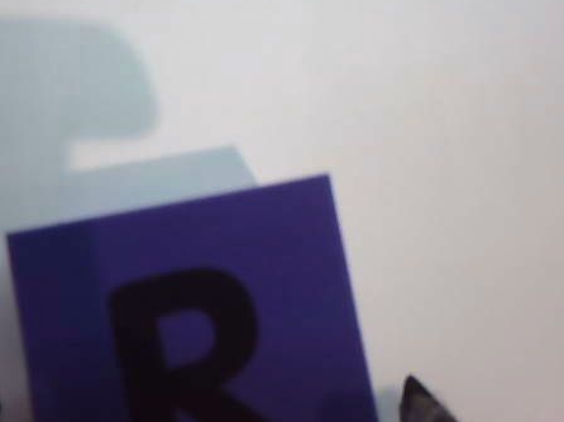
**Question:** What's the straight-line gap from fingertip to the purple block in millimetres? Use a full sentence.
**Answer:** Measured from the fingertips, the purple block is 17 mm away.

